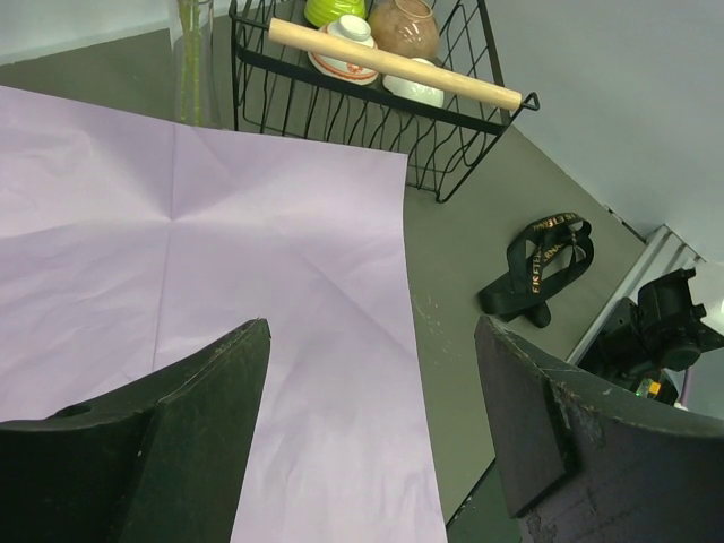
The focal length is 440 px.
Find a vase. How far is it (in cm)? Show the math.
Pixel: (189, 16)
Endpoints: (174, 64), (212, 62)
Size in pixels = √((212 − 174)² + (64 − 62)²) = 38 px
Actual size ≈ 3.4 cm
Depth = focal length × actual size / size in pixels = 440 × 3.4 / 38 = 39.4 cm
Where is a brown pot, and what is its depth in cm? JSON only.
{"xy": [403, 25], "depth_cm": 70.3}
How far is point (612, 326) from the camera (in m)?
0.588
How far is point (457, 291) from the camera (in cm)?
55.3
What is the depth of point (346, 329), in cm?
48.0
